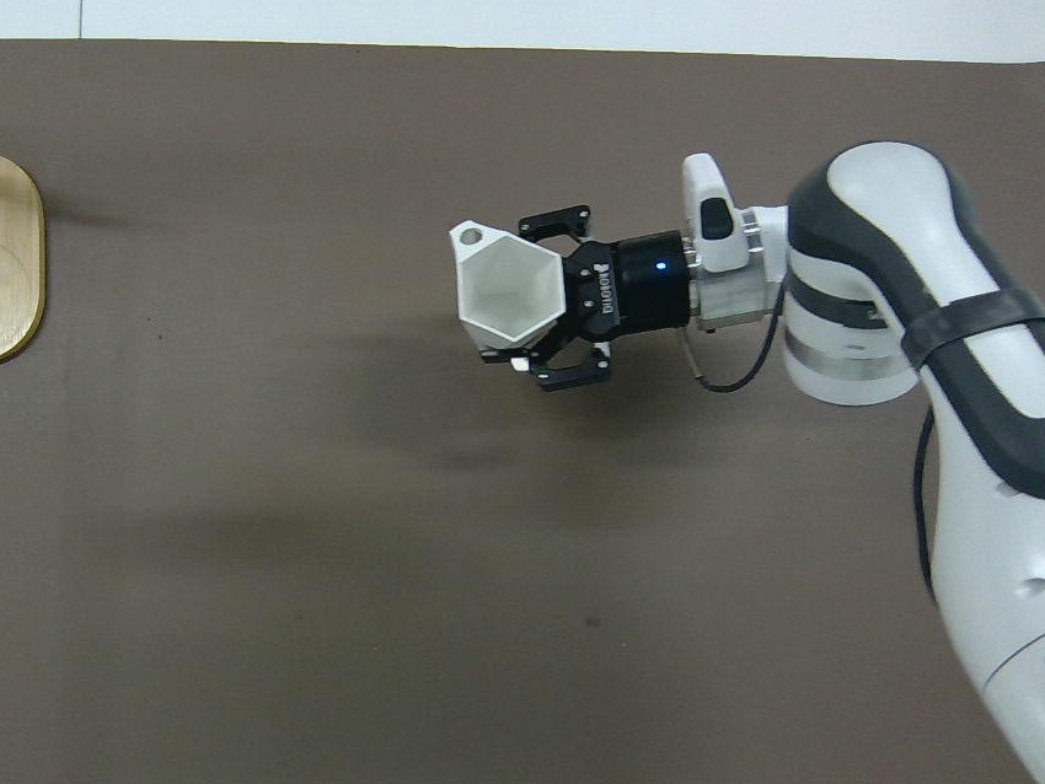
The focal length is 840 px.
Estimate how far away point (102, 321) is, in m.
0.854
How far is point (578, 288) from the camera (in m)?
0.668
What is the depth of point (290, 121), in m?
0.880
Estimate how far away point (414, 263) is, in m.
0.869
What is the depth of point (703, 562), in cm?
84.3
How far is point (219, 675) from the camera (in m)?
0.836
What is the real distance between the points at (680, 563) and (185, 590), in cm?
49.9
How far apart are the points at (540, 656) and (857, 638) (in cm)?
31.9
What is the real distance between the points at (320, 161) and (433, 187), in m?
0.122
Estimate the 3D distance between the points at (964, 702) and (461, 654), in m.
0.505
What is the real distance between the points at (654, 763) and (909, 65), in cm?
77.1
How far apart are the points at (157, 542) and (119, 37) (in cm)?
53.2
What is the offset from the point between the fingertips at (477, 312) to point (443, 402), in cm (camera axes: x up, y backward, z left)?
-6.9, -15.4, 2.8
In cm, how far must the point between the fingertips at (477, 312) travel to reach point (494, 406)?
17.4
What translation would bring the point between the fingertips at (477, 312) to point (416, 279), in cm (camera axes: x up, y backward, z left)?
5.9, -17.0, 5.6
